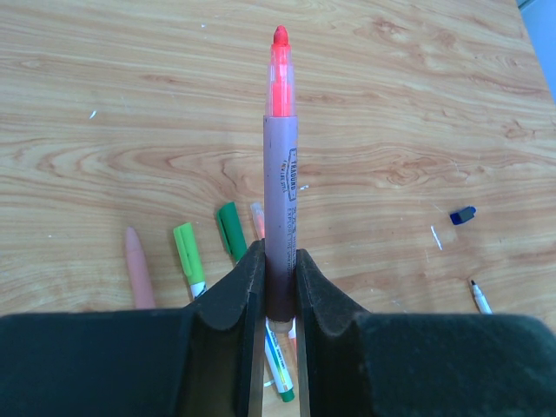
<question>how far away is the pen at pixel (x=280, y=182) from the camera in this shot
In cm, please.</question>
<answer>About 10.9cm.</answer>
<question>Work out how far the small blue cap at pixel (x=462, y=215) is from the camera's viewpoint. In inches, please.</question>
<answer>The small blue cap at pixel (x=462, y=215) sits about 14.0in away.</answer>
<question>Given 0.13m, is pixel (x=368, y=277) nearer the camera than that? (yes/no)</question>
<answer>No</answer>
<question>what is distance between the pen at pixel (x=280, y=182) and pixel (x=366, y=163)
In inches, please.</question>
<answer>I get 9.4in.</answer>
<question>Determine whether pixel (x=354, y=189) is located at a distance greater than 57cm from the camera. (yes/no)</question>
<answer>No</answer>
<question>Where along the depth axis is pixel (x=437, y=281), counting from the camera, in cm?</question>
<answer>About 32.9cm.</answer>
